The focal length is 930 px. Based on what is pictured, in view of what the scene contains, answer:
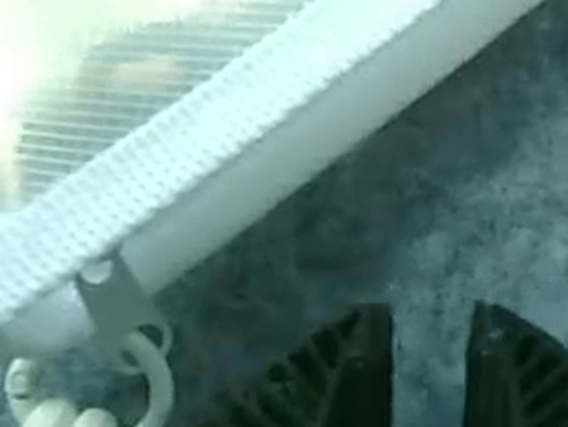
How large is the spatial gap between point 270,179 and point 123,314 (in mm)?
24

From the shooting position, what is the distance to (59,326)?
0.114 m

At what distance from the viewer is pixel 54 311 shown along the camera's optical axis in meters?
0.113

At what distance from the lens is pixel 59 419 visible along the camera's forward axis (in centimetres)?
13.6

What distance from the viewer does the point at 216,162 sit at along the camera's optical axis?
10.8cm

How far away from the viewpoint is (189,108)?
11.0 cm

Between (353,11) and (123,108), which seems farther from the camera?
(123,108)

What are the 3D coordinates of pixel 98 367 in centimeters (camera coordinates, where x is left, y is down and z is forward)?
(2.7, 2.2, 14.7)

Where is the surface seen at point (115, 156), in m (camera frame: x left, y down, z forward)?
(0.019, -0.007, 0.112)

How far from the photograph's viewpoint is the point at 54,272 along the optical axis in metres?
0.111

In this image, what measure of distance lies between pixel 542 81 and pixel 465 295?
3.1 cm

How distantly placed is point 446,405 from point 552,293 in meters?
0.021

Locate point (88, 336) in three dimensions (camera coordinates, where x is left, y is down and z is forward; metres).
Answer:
(0.022, 0.014, 0.117)

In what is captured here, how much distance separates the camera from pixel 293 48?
0.355ft

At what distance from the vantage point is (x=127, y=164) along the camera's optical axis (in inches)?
4.35

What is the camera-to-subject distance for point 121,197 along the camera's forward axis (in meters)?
0.110

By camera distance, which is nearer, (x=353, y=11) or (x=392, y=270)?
(x=353, y=11)

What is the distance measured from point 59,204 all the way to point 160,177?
12 mm

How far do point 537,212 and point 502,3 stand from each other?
0.029m

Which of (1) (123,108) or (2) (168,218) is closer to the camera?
(2) (168,218)
